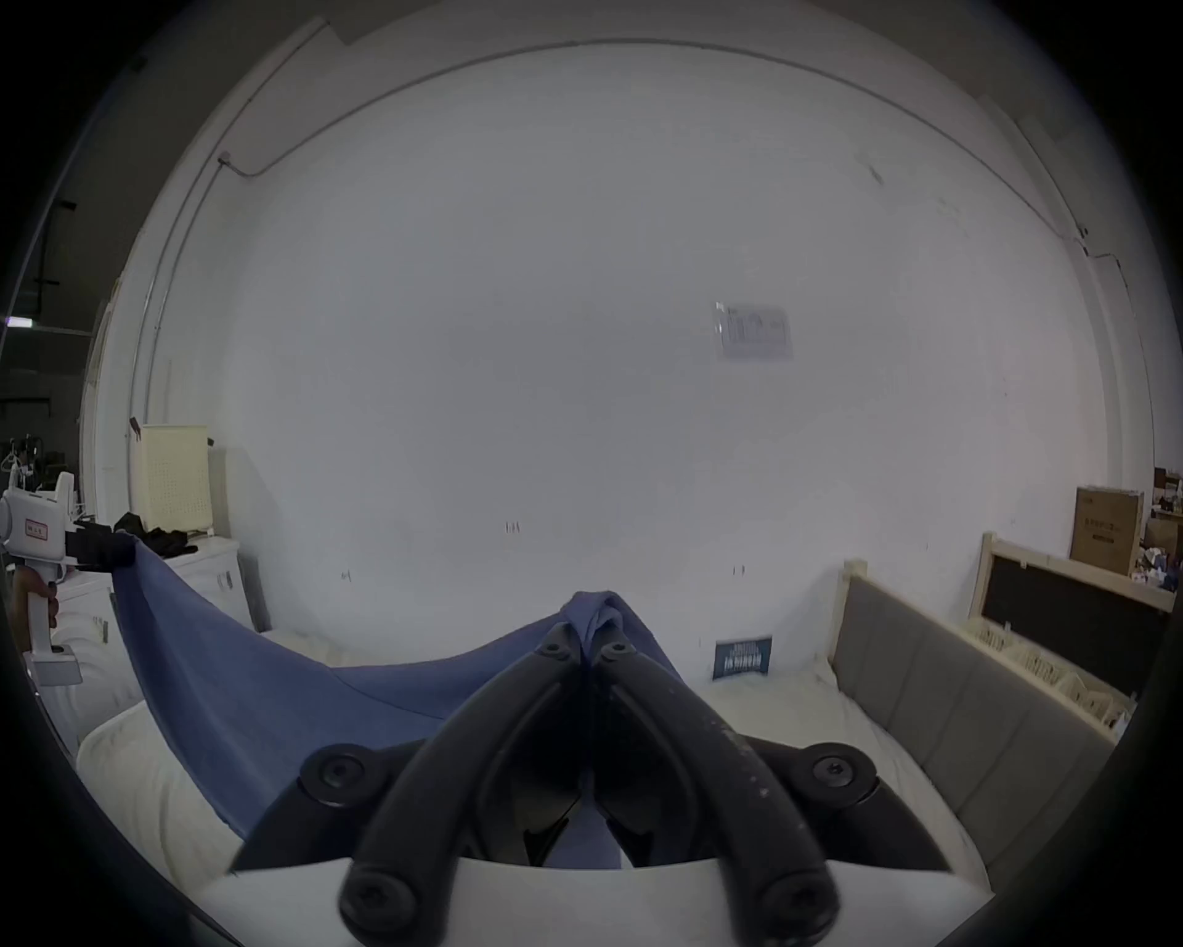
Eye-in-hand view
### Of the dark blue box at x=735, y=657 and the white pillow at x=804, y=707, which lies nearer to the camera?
the white pillow

